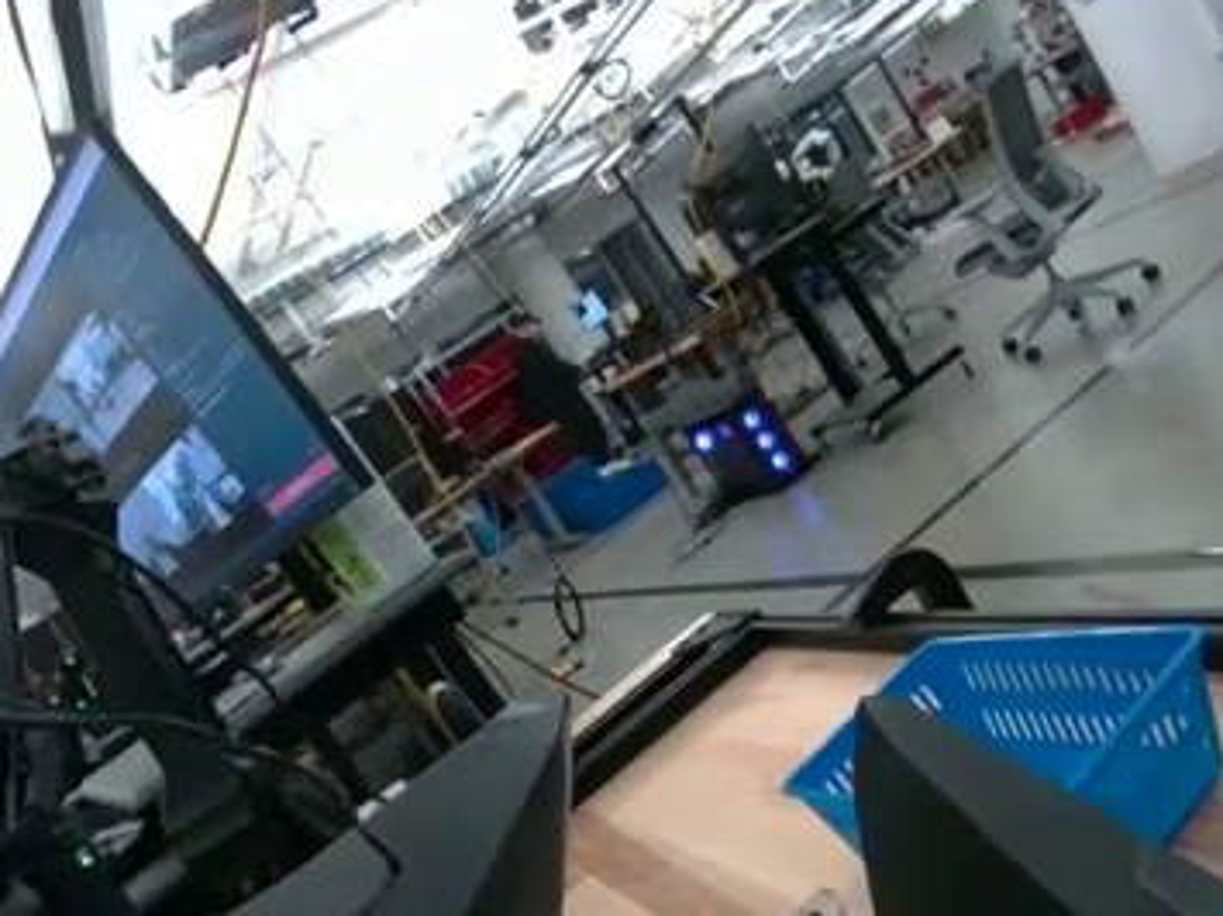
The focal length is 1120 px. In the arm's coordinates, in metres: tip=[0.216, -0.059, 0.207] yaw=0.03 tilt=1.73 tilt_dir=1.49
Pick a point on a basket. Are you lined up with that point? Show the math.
Basket: pixel (1083, 700)
Going straight down, the gripper lands: below the picture
Error right in the picture ≈ 0.102 m
Error up in the picture ≈ 0.355 m
Picture right, in the arm's axes = (cos(yaw), sin(yaw)) = (cos(0.03), sin(0.03)) = (1.000, 0.030)
Picture up, in the arm's axes = (-sin(yaw), cos(yaw)) = (-0.030, 1.000)
Move = error right * picture right + error up * picture up = 0.102 * (1.000, 0.030) + 0.355 * (-0.030, 1.000) = (0.091, 0.358) m
Target = tip + move = (0.216, -0.059) + (0.091, 0.358) = (0.307, 0.299) m
Length of the move = sqrt(0.091^2 + 0.358^2) = 0.369 m
Lined up (within 0.02 m)? 0.369 >= 0.02, so no
